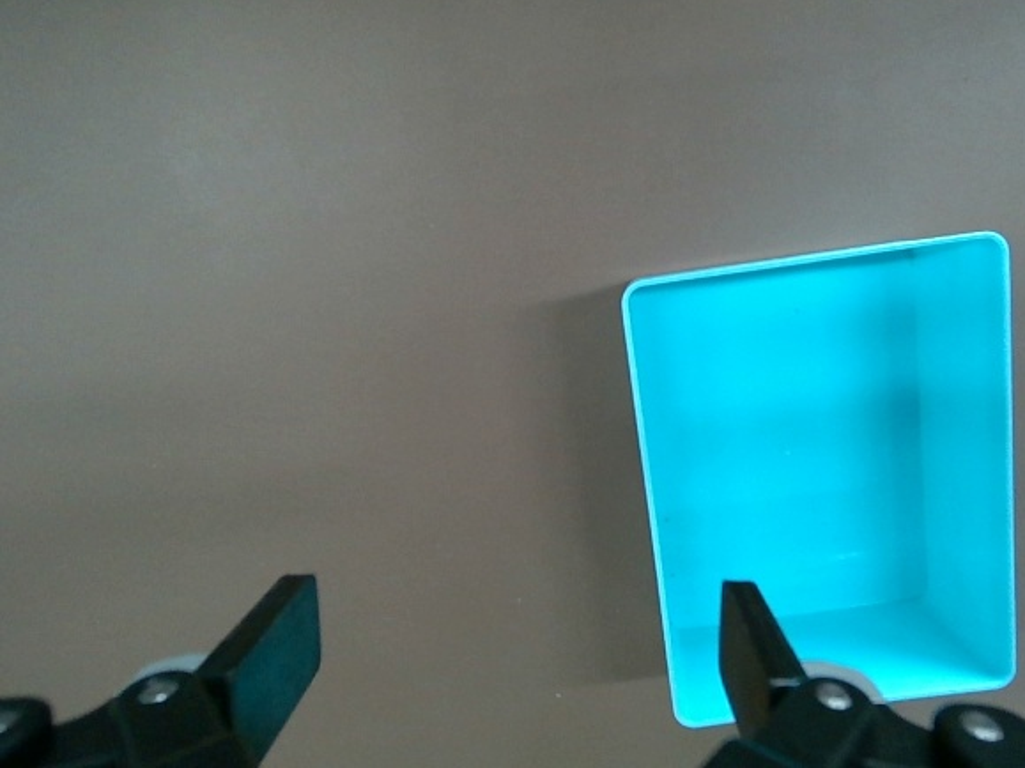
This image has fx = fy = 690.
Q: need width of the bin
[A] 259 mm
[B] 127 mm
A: [A]
